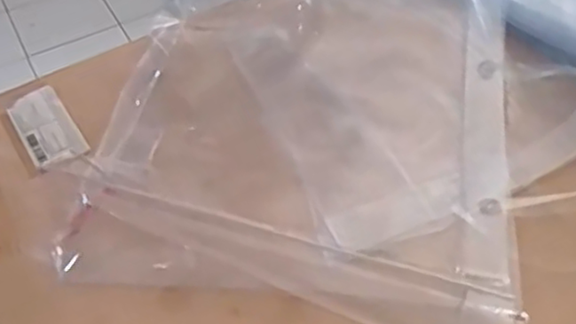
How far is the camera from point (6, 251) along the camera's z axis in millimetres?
445

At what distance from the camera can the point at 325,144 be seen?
0.460 metres

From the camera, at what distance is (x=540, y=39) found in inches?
19.00

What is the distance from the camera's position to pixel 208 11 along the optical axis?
21.82 inches

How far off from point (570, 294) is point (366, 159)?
0.507 ft

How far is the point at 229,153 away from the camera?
47.5cm

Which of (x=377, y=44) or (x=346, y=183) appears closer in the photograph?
(x=346, y=183)

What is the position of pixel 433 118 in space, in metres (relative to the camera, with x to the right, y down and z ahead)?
(0.107, -0.032, 0.474)

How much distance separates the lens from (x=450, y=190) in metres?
0.433

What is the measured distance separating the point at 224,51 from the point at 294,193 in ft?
0.508

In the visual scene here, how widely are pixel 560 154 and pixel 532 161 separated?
0.019 meters

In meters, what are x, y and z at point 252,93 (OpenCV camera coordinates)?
(-0.027, -0.053, 0.505)

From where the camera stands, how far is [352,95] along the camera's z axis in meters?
0.492

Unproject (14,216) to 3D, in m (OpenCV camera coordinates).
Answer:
(-0.186, 0.037, 0.465)

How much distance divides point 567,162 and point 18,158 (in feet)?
1.307

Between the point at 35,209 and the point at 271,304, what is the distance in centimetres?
18.6

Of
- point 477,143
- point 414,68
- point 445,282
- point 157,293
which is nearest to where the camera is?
point 445,282

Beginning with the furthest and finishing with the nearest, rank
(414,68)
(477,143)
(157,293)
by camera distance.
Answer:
1. (414,68)
2. (477,143)
3. (157,293)

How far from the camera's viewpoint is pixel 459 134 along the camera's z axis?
18.24 inches

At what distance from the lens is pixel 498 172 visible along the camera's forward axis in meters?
0.441

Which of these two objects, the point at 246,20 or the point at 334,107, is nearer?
the point at 334,107

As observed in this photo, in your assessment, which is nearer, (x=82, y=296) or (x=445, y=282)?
(x=445, y=282)

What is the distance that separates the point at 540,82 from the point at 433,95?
0.257ft
